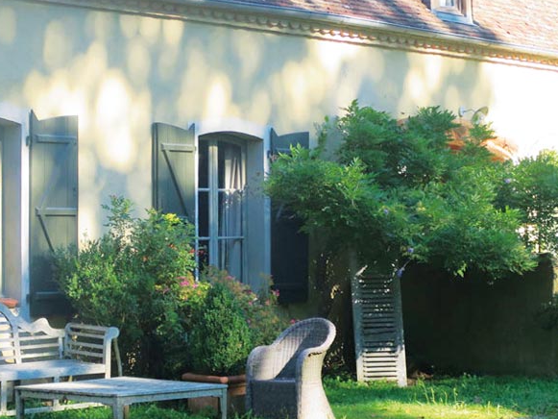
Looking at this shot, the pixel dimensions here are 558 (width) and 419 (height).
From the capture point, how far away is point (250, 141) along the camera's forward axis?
42.5 ft

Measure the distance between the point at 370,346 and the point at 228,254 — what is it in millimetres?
1691

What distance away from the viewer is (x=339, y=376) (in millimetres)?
12634

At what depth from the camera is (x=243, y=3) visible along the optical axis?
12.3 metres

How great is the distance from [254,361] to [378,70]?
5202 mm

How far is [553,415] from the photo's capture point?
1037 centimetres

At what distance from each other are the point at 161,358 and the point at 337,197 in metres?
2.10

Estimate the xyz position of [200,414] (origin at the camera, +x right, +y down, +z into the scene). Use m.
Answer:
(-0.61, 1.59, 10.00)

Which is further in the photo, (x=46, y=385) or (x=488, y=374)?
(x=488, y=374)

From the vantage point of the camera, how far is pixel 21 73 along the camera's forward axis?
36.0 feet

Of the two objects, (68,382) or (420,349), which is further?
(420,349)

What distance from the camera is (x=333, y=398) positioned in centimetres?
1121

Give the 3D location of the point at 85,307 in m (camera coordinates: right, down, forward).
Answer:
(-1.60, 0.81, 10.71)

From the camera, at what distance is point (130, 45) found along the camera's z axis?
1176 centimetres

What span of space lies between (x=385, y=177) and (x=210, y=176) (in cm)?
173

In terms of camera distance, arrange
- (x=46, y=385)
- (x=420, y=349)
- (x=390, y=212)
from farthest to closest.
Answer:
1. (x=420, y=349)
2. (x=390, y=212)
3. (x=46, y=385)

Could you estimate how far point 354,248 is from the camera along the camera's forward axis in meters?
12.1

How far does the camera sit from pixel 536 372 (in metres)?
12.8

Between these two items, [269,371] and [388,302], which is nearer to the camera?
[269,371]

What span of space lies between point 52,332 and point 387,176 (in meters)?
3.63

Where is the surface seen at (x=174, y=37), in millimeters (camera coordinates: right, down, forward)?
(-983, -1611, 12112)

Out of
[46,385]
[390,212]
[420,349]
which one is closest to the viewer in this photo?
[46,385]

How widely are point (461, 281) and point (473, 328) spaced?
1.64 ft
